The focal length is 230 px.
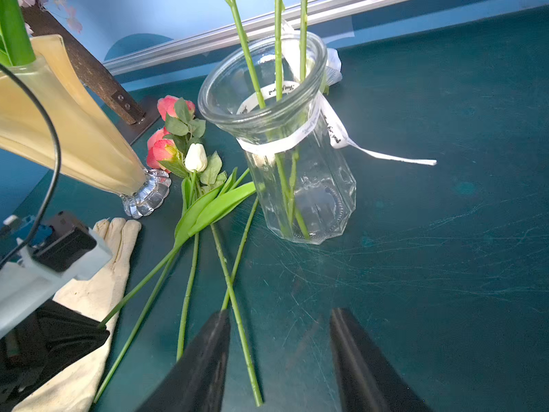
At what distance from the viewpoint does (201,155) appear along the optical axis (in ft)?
1.241

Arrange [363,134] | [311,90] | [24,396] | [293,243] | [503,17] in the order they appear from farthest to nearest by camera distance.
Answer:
[503,17], [363,134], [293,243], [24,396], [311,90]

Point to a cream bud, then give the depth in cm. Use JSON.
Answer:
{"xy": [196, 156], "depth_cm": 37.4}

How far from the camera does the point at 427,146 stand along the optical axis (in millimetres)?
294

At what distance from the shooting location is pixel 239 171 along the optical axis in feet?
1.251

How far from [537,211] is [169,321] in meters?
0.409

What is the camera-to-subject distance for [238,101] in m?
0.191

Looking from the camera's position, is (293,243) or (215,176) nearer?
(293,243)

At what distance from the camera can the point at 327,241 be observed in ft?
0.900

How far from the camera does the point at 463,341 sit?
0.644ft

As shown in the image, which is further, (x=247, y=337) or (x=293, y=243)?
(x=293, y=243)

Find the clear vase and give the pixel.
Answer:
(296, 171)

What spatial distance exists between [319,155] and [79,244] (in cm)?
20.3

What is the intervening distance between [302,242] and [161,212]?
26.1 cm

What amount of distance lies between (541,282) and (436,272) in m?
0.075

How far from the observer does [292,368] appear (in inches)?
8.88

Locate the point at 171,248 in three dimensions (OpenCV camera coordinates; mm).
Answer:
(-153, 58, 345)

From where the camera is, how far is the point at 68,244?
0.175 m

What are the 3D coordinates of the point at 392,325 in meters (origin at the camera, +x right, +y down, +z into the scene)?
(0.109, 0.102, 0.217)
